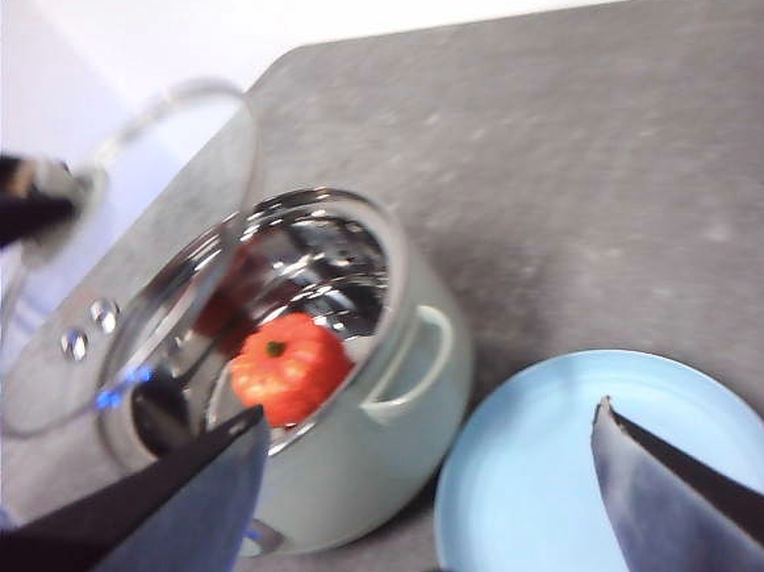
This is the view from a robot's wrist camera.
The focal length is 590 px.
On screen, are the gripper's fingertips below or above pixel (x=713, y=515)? above
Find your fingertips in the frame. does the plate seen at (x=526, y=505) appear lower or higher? lower
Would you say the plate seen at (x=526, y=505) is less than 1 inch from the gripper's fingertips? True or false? false
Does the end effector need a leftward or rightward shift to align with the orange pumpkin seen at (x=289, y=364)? left
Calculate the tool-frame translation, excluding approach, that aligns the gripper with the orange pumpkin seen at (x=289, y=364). 0.092 metres left, 0.104 metres down
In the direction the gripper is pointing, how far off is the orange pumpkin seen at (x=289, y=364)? 0.232 metres
